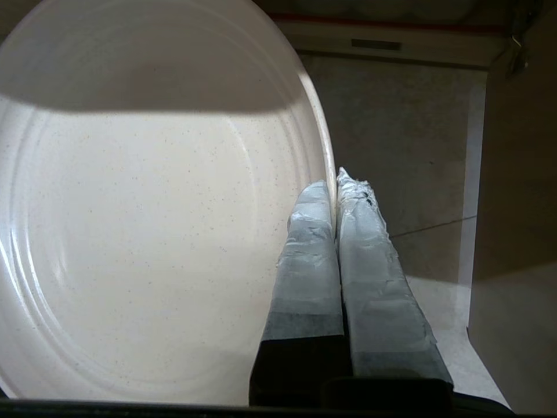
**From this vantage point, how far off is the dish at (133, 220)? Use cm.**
19.0

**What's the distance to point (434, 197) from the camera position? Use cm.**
60.4

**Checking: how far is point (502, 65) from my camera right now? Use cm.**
46.2

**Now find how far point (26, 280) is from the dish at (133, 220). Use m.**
0.061

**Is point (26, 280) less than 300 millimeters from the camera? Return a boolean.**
True

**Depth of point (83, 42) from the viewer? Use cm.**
18.1

